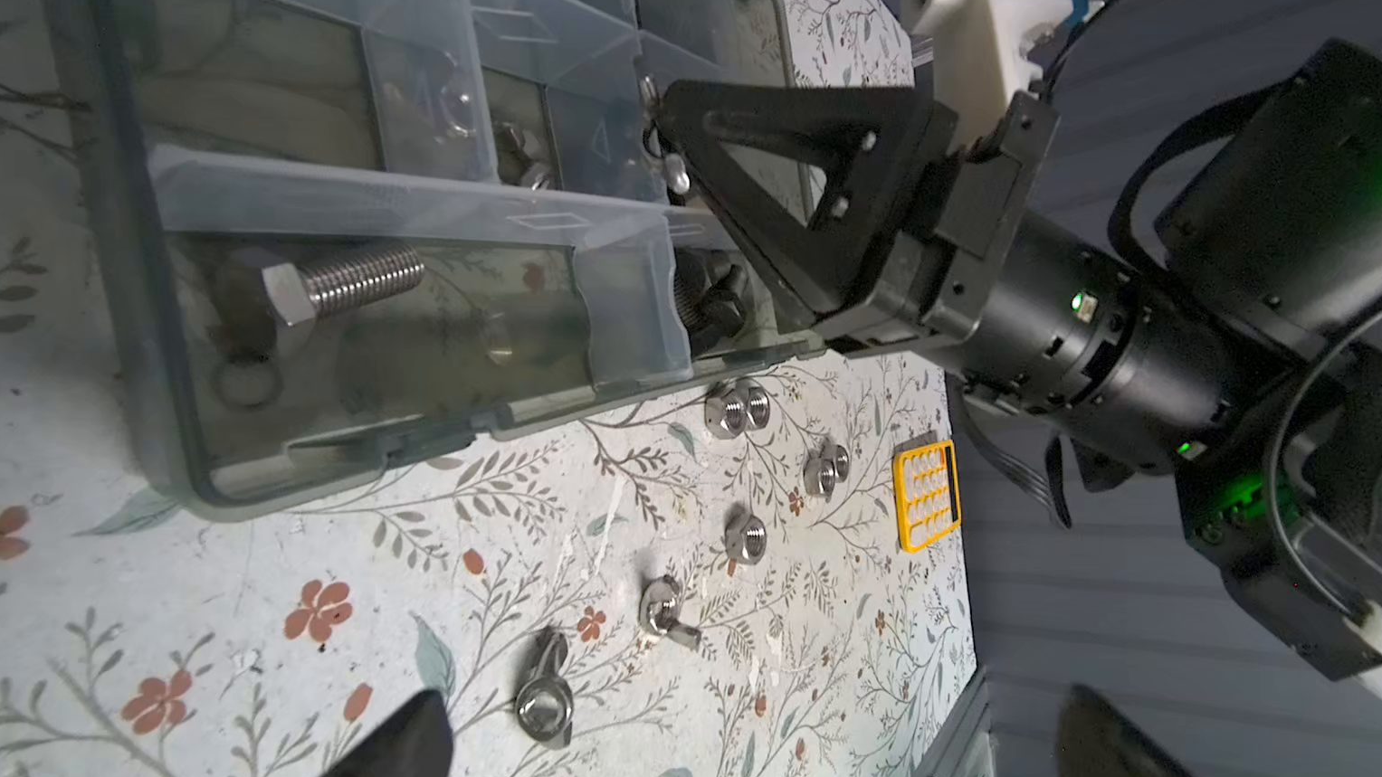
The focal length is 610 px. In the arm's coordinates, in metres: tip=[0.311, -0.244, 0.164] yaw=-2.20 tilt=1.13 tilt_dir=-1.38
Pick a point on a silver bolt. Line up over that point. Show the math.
Silver bolt: at (348, 282)
Going straight down, the gripper lands at: (315, 646)
Offset right in the image ≈ -0.015 m, ignoring height (the point only appears right of the landing spot because of the viewpoint)
Offset up in the image ≈ 0.094 m
Image right, in the arm's axes = (cos(yaw), sin(yaw)) = (cos(-2.20), sin(-2.20)) = (-0.589, -0.808)
Image up, in the arm's axes = (-sin(yaw), cos(yaw)) = (0.808, -0.589)
Move = offset right × image right + offset up × image up = -0.015 × (-0.589, -0.808) + 0.094 × (0.808, -0.589) = (0.085, -0.043) m
New position = tip + move = (0.311, -0.244) + (0.085, -0.043) = (0.396, -0.287) m
Distance to move = √(0.085² + (-0.043)²) = 0.095 m
Lined up before moving (within 0.02 m)? 0.095 ≥ 0.02, so no
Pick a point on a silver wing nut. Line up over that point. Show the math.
Silver wing nut: at (676, 168)
Going straight down, the gripper lands at: (315, 646)
Offset right in the image ≈ 0.046 m
Offset up in the image ≈ 0.135 m
Image right, in the arm's axes = (cos(yaw), sin(yaw)) = (cos(-2.20), sin(-2.20)) = (-0.589, -0.808)
Image up, in the arm's axes = (-sin(yaw), cos(yaw)) = (0.808, -0.589)
Move = offset right × image right + offset up × image up = 0.046 × (-0.589, -0.808) + 0.135 × (0.808, -0.589) = (0.082, -0.117) m
New position = tip + move = (0.311, -0.244) + (0.082, -0.117) = (0.393, -0.361) m
Distance to move = √(0.082² + (-0.117)²) = 0.143 m
Lined up before moving (within 0.02 m)? 0.143 ≥ 0.02, so no
